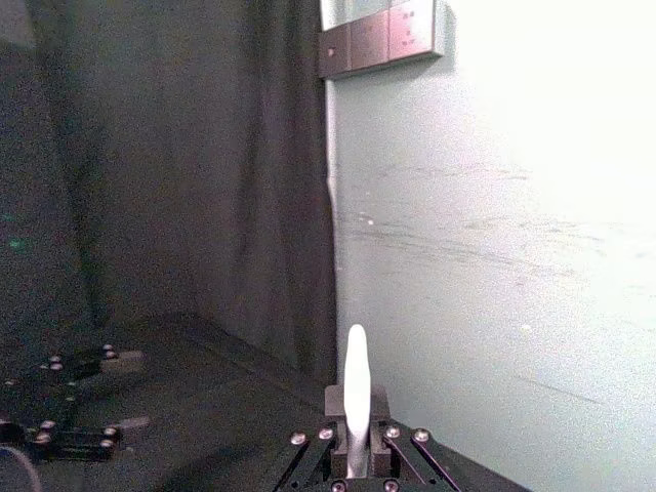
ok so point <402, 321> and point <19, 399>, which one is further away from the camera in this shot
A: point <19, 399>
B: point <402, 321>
B: point <402, 321>
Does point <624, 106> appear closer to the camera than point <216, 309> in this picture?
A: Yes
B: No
A: Yes
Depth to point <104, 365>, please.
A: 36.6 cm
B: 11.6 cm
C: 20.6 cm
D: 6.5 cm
A: 36.6 cm
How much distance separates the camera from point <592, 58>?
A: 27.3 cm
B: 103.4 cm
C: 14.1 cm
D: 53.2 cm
D: 53.2 cm
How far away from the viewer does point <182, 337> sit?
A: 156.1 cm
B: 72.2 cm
B: 72.2 cm
